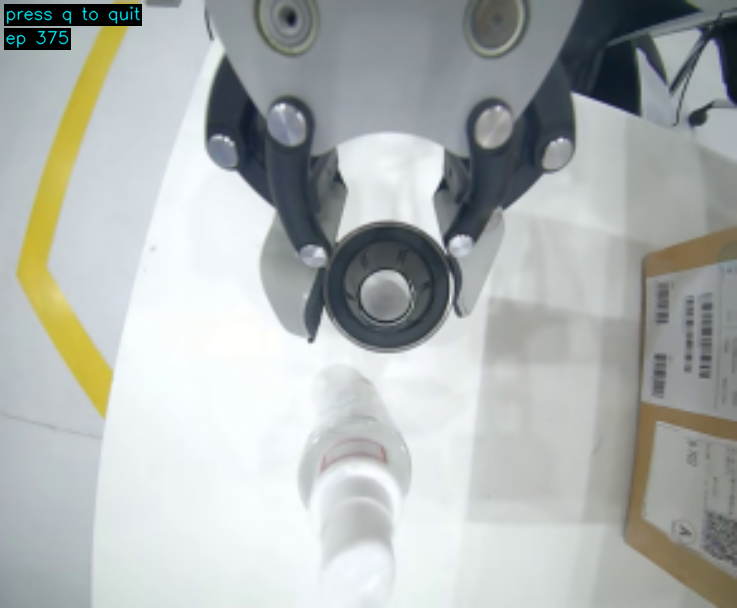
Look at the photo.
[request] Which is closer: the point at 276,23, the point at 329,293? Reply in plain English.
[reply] Out of the point at 276,23 and the point at 329,293, closest to the camera is the point at 276,23.
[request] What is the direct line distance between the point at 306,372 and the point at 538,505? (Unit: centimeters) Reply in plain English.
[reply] Straight-line distance, the point at 306,372 to the point at 538,505: 19.2 cm.
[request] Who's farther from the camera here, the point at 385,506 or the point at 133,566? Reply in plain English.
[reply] Of the point at 385,506 and the point at 133,566, the one farther from the camera is the point at 133,566.
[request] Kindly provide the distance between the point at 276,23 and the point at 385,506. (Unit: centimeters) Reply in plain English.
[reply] The vector from the point at 276,23 to the point at 385,506 has a length of 10.2 cm.
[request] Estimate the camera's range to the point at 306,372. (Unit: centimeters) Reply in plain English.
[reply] Measured from the camera, the point at 306,372 is 18.2 cm away.
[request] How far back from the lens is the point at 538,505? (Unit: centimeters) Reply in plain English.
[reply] As far as I can tell, the point at 538,505 is 19.2 cm from the camera.
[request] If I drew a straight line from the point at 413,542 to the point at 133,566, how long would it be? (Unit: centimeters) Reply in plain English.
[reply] In the real scene, the point at 413,542 and the point at 133,566 are separated by 18.6 cm, point to point.
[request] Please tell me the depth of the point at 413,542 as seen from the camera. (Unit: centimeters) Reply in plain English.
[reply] The distance from the camera to the point at 413,542 comes out to 17.9 cm.
